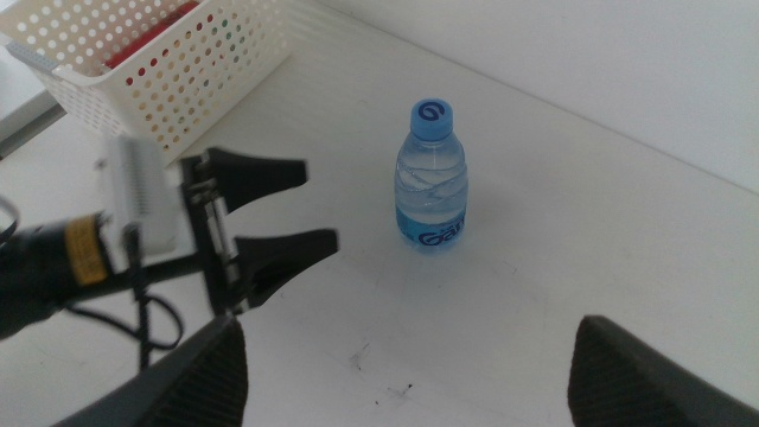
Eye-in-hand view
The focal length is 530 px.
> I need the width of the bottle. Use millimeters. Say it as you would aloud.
fifty-nine millimetres
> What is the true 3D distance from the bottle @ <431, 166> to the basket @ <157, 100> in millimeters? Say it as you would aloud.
three hundred one millimetres
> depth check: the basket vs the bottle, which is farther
the basket
